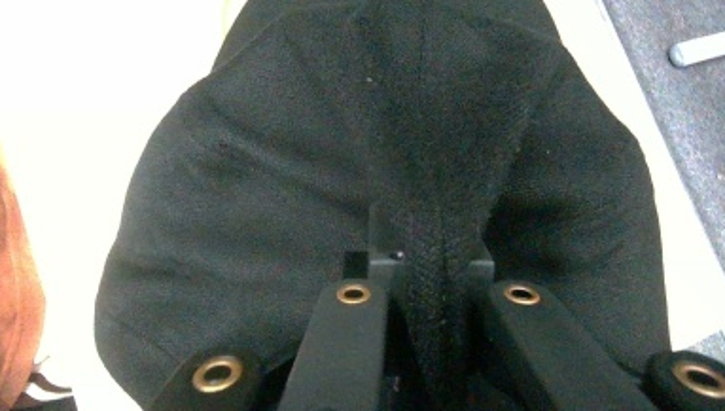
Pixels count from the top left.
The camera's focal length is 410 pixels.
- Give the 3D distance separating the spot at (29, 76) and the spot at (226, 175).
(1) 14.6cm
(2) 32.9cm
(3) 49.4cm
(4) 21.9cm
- (2) 32.9cm
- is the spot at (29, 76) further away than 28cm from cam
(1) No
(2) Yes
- (2) Yes
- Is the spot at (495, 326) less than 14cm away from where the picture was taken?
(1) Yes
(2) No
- (1) Yes
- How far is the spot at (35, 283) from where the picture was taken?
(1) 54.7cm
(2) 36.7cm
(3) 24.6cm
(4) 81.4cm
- (2) 36.7cm
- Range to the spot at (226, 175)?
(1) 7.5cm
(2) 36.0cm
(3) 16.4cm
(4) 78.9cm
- (3) 16.4cm
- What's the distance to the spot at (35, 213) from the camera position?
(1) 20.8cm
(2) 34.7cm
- (2) 34.7cm
